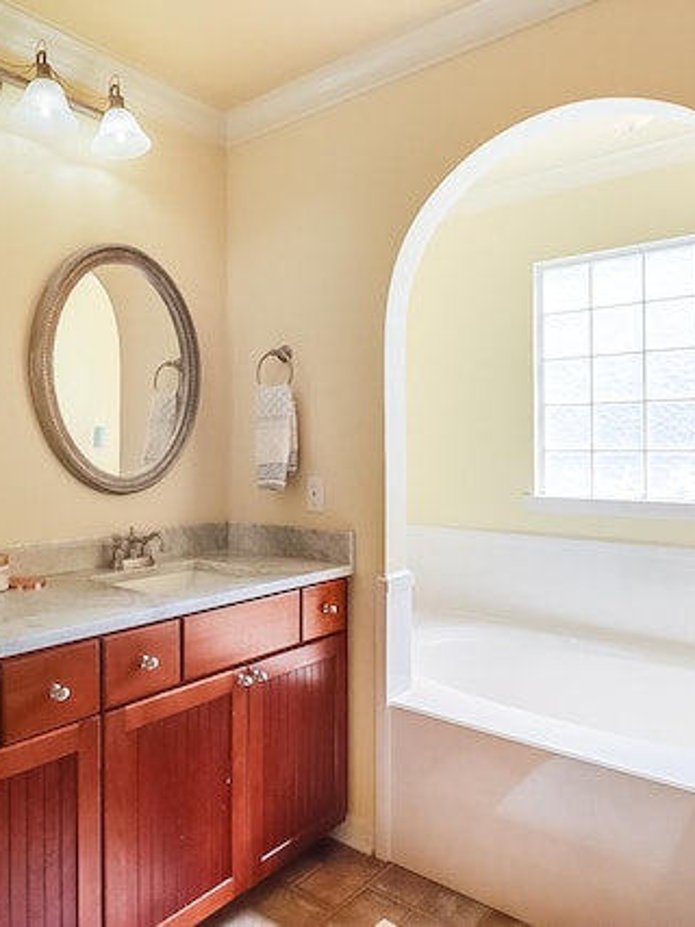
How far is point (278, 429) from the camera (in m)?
2.303
